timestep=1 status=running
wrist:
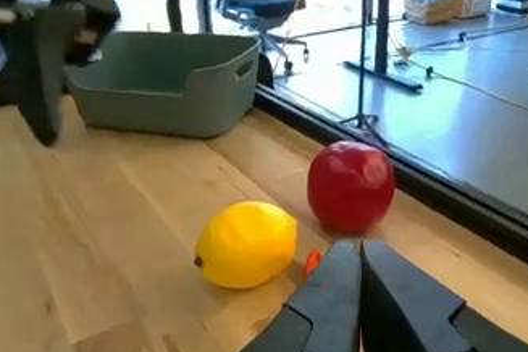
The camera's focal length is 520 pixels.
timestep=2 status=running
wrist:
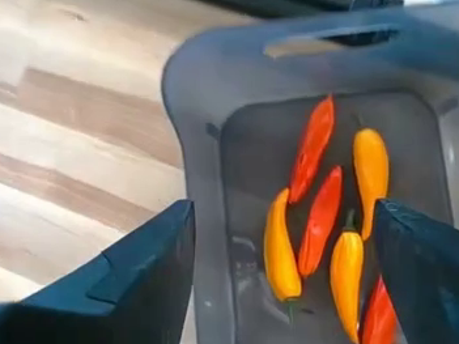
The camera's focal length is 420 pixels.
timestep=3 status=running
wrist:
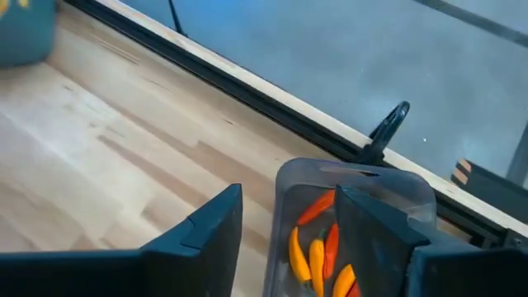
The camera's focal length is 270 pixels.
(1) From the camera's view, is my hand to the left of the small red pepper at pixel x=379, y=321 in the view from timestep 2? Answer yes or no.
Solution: Yes
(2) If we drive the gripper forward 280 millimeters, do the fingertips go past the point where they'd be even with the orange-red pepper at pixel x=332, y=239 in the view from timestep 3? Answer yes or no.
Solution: Yes
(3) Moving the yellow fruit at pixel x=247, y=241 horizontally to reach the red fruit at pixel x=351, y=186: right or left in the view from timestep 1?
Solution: right
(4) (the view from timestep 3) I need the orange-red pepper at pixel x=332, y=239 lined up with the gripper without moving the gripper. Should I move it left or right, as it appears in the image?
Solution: left
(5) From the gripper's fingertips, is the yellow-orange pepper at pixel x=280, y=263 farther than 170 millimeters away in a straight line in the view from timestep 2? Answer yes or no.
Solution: No
